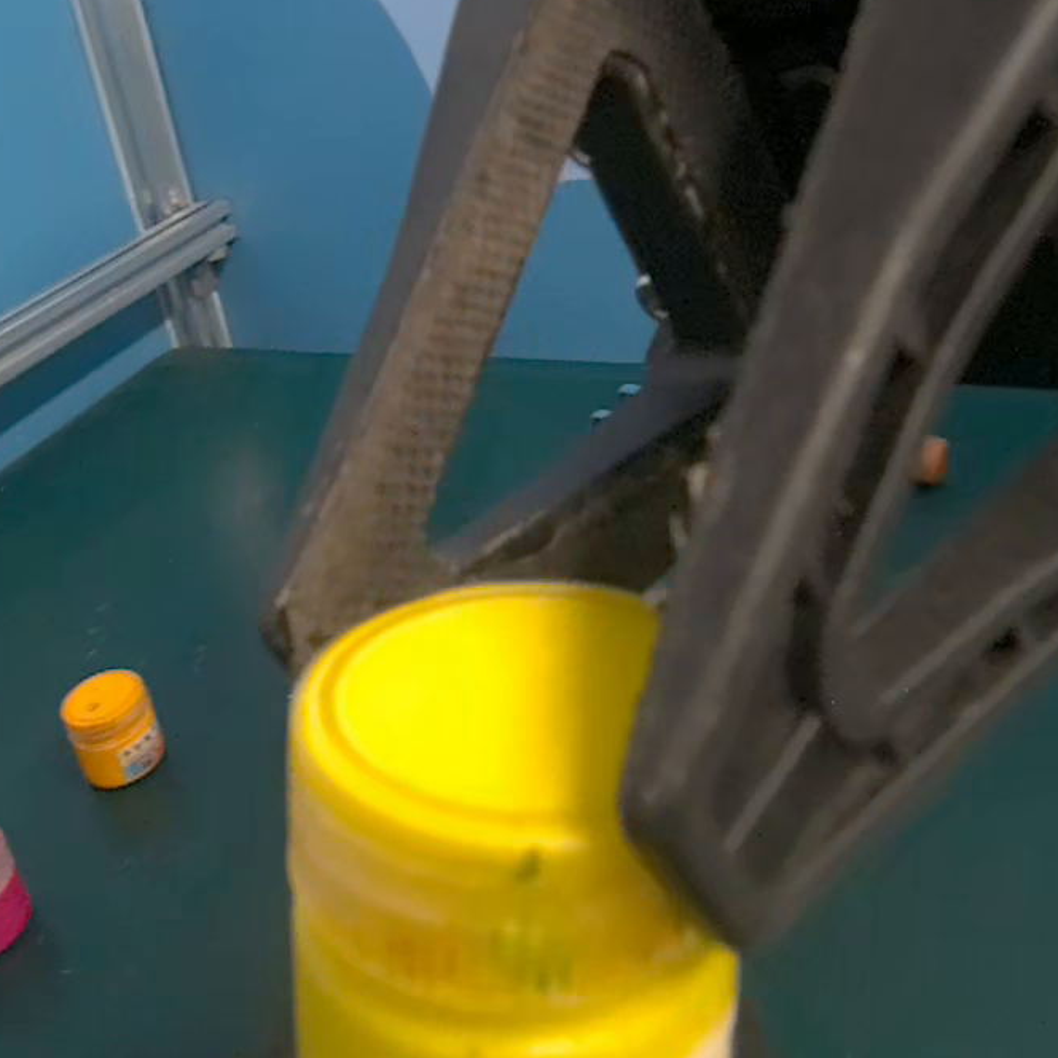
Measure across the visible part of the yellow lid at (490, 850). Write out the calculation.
Real size ≈ 2.7 cm
Endpoints: (448, 592), (516, 1004)
Apparent size = √((516 − 448)² + (1004 − 592)²) = 418 px
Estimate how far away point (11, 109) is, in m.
0.71
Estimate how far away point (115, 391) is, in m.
0.75
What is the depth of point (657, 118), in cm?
11.2
